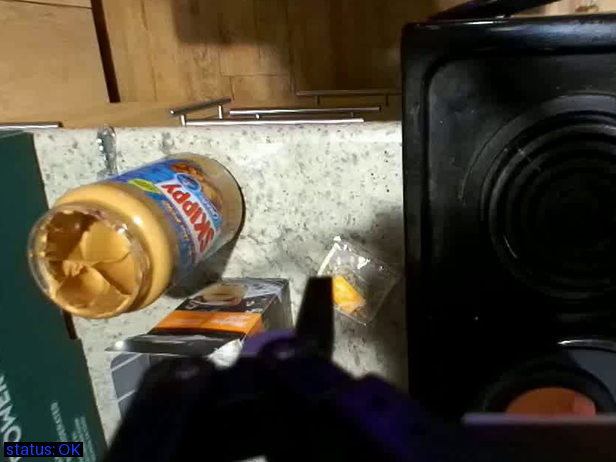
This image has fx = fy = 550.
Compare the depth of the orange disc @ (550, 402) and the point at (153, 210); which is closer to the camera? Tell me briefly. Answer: the orange disc @ (550, 402)
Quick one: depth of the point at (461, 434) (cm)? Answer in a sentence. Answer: The depth is 8.1 cm.
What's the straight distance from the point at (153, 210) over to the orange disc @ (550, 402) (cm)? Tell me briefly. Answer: Approximately 30.4 cm.
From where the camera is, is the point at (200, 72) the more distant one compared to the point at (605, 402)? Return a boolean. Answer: true
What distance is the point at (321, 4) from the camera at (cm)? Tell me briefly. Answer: 132.9 cm.
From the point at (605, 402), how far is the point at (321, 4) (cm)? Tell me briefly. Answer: Best guess: 121.8 cm.
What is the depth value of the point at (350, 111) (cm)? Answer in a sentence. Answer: It's about 134.3 cm away.
